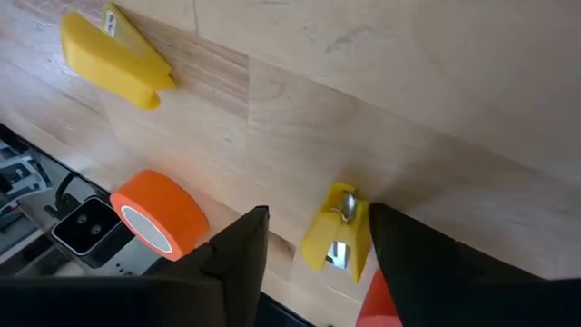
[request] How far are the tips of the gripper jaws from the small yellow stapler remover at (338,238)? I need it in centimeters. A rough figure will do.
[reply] 1 centimeter
